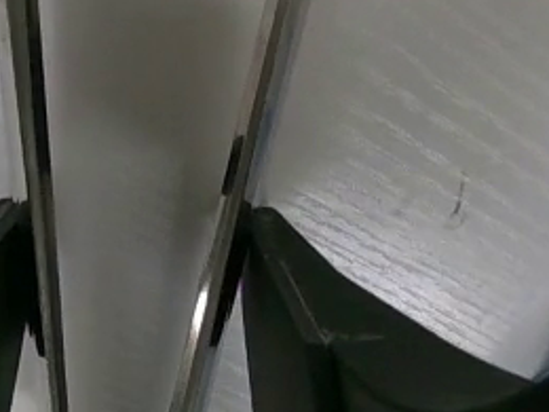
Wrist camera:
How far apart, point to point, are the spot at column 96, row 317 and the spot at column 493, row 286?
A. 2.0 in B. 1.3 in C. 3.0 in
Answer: C. 3.0 in
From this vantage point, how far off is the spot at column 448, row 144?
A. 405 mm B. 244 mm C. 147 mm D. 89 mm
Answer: C. 147 mm
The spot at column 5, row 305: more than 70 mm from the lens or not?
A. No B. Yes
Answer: B. Yes
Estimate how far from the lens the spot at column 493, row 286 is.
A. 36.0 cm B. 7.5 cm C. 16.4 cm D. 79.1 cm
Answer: C. 16.4 cm
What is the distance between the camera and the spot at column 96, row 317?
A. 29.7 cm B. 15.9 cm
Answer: B. 15.9 cm
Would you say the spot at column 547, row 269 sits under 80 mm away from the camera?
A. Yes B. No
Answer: B. No
